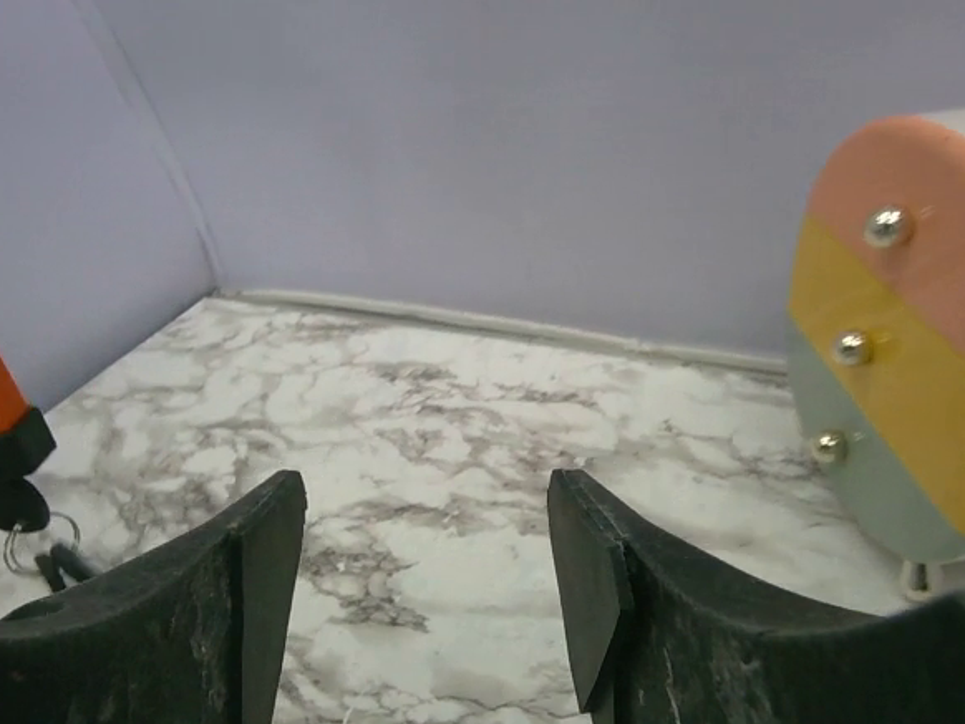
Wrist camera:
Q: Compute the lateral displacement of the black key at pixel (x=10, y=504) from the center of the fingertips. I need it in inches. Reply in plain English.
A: Something like 5.3 in left.
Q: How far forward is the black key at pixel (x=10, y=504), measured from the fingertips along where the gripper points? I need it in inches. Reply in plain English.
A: Looks like 1.1 in.
